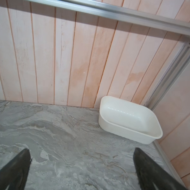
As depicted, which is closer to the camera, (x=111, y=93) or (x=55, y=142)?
(x=55, y=142)

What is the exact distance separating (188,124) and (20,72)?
69.1 centimetres

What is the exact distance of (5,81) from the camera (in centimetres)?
42.4

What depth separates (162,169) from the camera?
7.4 cm

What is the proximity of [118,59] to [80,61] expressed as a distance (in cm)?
15.1

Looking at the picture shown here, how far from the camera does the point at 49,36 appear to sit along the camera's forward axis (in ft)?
1.176

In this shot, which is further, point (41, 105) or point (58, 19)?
point (41, 105)

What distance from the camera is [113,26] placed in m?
0.370

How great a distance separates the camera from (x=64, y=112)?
1.564ft

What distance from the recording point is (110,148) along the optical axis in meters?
0.408

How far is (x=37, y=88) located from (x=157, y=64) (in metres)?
0.531

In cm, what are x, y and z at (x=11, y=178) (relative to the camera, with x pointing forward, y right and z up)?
(6.4, -5.5, -5.1)

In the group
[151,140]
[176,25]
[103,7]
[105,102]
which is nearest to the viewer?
[103,7]

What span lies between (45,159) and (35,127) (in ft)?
0.402

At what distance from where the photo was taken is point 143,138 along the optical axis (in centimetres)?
43.7

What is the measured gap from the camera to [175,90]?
49.8 centimetres

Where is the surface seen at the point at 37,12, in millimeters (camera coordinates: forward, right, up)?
(317, -187, 247)

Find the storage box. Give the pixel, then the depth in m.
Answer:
(125,131), 0.433 m
